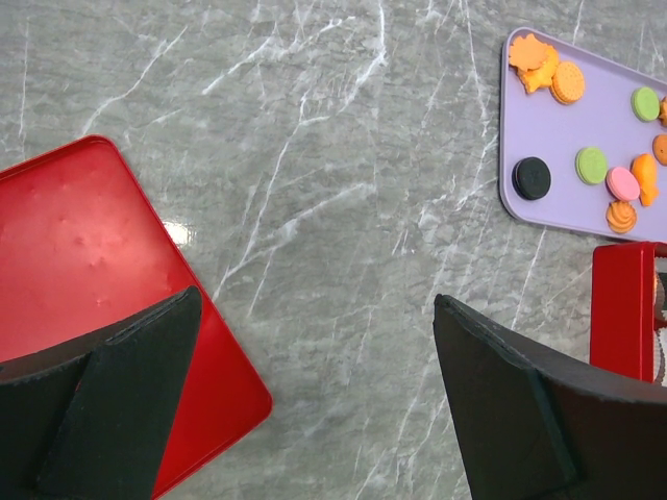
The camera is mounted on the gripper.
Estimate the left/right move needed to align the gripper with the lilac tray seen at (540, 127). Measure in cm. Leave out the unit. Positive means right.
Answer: +23.7
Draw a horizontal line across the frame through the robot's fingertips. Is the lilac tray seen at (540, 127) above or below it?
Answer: above
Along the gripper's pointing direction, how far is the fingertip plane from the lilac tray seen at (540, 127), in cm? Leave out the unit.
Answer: 32.2
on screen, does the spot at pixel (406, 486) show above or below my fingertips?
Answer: below
